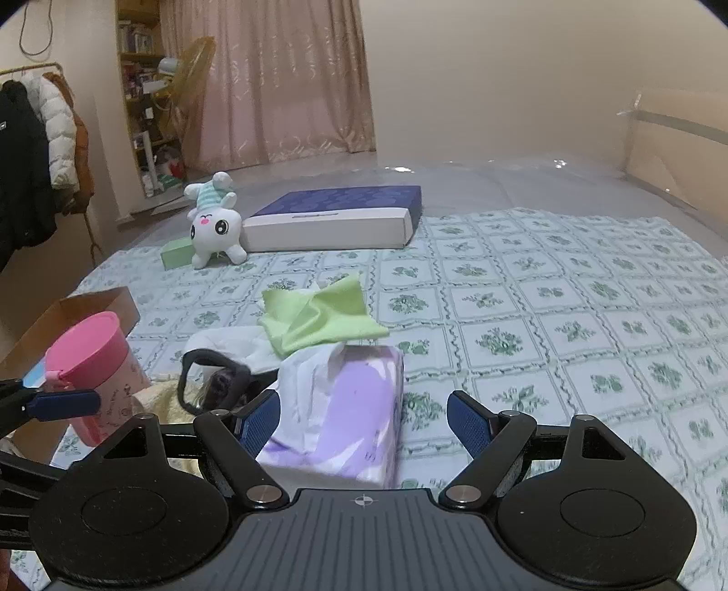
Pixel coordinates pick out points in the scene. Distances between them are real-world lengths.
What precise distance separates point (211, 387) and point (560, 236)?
641 mm

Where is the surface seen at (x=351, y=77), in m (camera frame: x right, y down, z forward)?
(-0.076, -1.416, 1.691)

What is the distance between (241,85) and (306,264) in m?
1.999

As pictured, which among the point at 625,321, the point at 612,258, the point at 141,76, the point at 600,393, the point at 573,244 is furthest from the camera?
the point at 141,76

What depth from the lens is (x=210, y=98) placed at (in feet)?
5.983

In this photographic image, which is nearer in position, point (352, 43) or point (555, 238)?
point (555, 238)

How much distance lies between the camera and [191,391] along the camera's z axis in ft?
0.866

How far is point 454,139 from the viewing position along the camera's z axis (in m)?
1.258

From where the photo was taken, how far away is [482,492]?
0.199ft

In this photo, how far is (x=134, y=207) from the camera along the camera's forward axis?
1.598 metres

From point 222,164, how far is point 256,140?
1.052 feet

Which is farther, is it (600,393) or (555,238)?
(555,238)

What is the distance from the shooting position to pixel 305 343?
25.4 cm

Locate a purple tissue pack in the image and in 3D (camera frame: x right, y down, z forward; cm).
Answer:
(351,409), at (-0.9, 6.5, 22.1)

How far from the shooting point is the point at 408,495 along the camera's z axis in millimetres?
61

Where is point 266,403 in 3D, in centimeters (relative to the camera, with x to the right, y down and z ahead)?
(-3.8, 3.5, 12.5)

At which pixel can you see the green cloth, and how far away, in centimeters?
(314,314), 27.7 centimeters

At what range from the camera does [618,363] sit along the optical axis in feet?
0.975

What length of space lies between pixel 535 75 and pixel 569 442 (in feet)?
5.227
